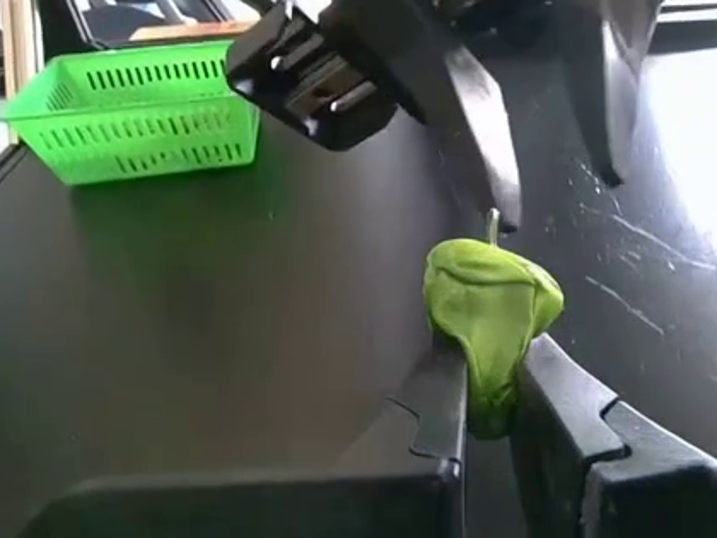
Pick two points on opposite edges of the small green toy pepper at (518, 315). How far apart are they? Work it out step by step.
Real size ≈ 2.2 cm
Edge pixels: (452, 341), (563, 298)
Size in the image = √((563 - 452)² + (341 - 298)²) = 119 px
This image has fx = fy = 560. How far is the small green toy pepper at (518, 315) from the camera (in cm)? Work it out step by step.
Distance = focal length · real size / size in the image = 560 · 2.2 / 119 = 10.4 cm
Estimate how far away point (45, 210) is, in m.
0.383
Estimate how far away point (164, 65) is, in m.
0.463
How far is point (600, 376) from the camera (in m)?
0.249
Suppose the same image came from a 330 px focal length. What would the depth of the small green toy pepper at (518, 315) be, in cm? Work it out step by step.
Distance = focal length · real size / size in the image = 330 · 2.2 / 119 = 6.1 cm
